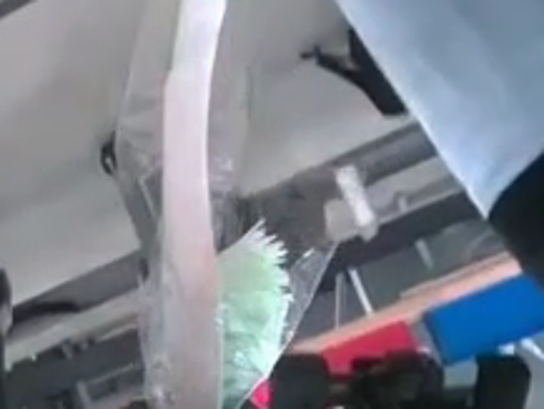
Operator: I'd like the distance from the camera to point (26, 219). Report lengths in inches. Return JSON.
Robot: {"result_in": 127.0}
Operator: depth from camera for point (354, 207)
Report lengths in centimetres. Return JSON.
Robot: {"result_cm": 293.8}
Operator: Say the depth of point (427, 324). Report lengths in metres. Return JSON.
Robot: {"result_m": 2.735}
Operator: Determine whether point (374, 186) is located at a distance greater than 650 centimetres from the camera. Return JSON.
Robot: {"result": false}
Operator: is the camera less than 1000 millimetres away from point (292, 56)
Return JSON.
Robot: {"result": false}
